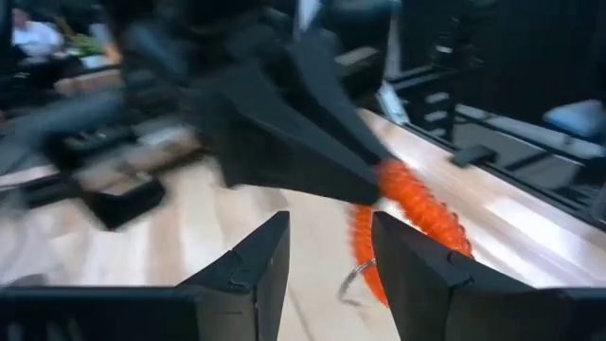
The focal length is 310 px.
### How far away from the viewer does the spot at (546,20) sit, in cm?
About 170.4 centimetres.

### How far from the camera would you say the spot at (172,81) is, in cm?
About 14.7 centimetres.

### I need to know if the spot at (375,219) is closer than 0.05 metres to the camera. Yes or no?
No.

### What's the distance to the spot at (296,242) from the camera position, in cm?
About 32.6 centimetres.

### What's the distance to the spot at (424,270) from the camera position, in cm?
About 6.9 centimetres.

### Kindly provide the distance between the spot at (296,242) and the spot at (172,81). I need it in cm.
About 22.2 centimetres.

